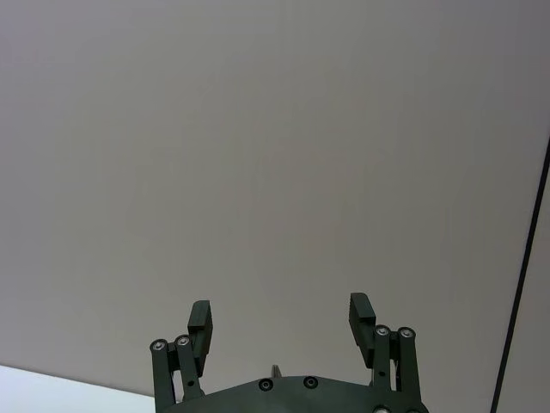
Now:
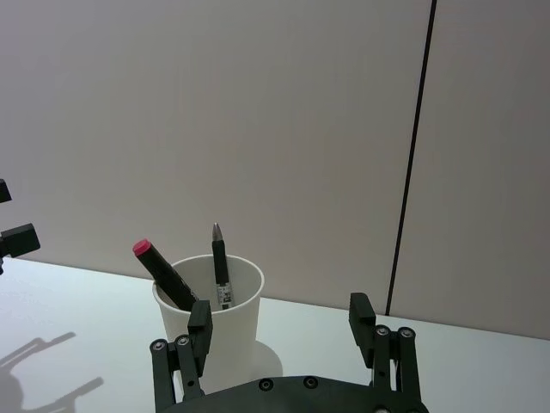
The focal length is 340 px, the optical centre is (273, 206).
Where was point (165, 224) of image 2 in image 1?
[178, 326]
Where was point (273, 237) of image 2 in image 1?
[326, 354]
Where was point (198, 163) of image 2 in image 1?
[231, 253]
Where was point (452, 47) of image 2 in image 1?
out of view
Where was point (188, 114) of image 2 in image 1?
[222, 190]
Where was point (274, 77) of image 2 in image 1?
[345, 150]
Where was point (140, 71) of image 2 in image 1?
[162, 134]
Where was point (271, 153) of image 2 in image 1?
[332, 247]
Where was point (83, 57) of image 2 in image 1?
[89, 112]
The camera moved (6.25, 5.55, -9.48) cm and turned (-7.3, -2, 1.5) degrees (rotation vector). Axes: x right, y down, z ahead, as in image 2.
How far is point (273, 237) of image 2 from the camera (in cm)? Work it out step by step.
Match in image 1: (326, 354)
Lens distortion: small
With the camera's turn undone = (326, 354) rotated by (7.3, 2, -1.5) degrees = (339, 304)
Parallax in y = 304 - 237 = 67 px
Pixels from centre = 304 - 206 = 98 px
Depth = (focal length * move down - pixels from centre * move ahead) / parallax = (340 * 5.55 - 98 * (-9.48)) / 67 = (1887 - (-929.04)) / 67 = 2816.04 / 67 = 42.0 cm
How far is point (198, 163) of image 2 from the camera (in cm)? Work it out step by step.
Match in image 1: (231, 253)
Lens distortion: small
With the camera's turn undone = (231, 253) rotated by (7.3, 2, -1.5) degrees = (244, 210)
Parallax in y = 210 - 163 = 47 px
Pixels from centre = 210 - 206 = 4 px
Depth = (focal length * move down - pixels from centre * move ahead) / parallax = (340 * 5.55 - 4 * (-9.48)) / 47 = (1887 - (-37.92)) / 47 = 1924.92 / 47 = 41.0 cm
